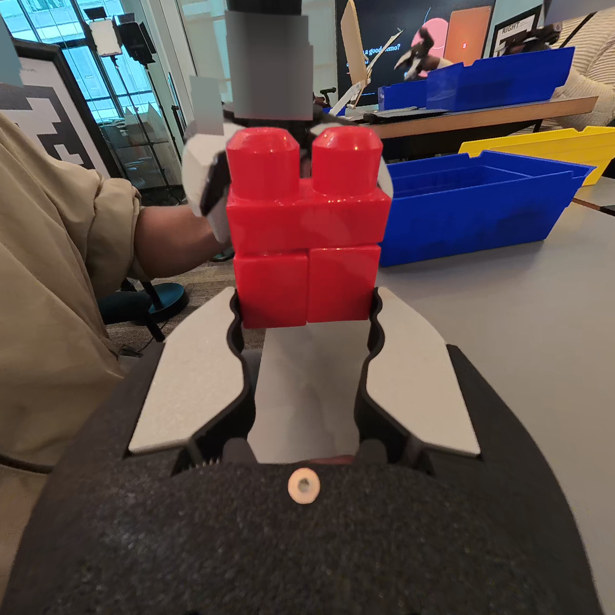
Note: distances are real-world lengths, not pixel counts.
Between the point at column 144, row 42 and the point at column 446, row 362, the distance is 4036 mm.
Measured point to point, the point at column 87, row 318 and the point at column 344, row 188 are 336 mm apart.
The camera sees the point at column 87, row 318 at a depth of 295 mm.
